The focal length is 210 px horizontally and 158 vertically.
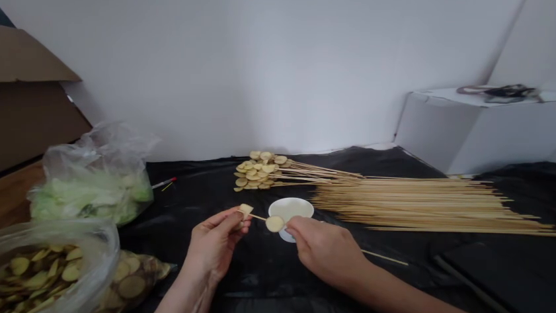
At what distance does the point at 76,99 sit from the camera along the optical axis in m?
0.525

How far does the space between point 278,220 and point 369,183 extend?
0.290 metres

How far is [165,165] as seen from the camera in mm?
695

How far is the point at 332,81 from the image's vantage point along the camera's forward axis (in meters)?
0.688

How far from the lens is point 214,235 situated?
259 mm

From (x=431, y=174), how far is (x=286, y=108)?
47.2 centimetres

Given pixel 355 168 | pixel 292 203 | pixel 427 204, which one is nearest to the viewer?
pixel 292 203

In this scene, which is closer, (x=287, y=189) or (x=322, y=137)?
(x=287, y=189)

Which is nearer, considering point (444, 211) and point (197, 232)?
point (197, 232)

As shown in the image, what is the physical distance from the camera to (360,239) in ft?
1.175

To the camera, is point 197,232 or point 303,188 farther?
point 303,188

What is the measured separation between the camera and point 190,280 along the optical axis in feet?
0.720

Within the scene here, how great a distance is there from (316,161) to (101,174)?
1.757 feet

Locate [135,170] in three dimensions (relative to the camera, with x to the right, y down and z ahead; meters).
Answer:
(-0.310, 0.042, 0.423)

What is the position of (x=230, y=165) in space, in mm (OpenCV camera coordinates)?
(-163, 42, 696)

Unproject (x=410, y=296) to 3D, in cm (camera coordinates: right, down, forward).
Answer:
(13.6, 19.1, 21.7)

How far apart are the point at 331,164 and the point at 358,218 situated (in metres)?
0.244

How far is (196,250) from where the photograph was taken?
24.6 cm

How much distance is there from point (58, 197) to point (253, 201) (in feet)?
1.185

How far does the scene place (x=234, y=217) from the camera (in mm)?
301

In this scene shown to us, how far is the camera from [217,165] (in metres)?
0.697

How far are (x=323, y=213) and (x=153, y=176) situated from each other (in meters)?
0.533

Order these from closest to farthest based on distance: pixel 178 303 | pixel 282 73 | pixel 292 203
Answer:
pixel 178 303
pixel 292 203
pixel 282 73
